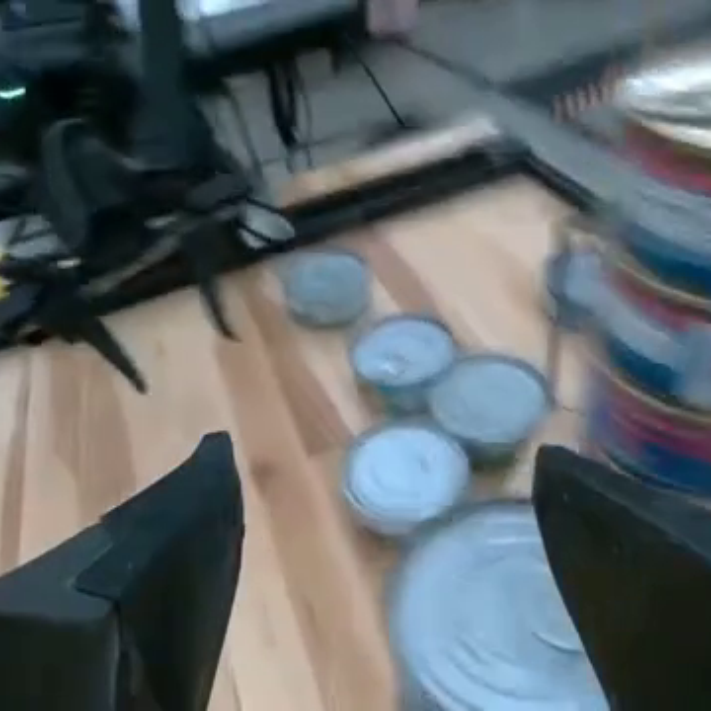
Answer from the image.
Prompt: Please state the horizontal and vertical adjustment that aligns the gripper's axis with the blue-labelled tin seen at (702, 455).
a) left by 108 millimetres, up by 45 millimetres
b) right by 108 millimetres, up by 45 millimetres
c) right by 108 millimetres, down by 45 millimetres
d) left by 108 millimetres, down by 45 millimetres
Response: c

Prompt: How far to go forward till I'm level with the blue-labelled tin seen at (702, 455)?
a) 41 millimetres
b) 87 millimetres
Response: b

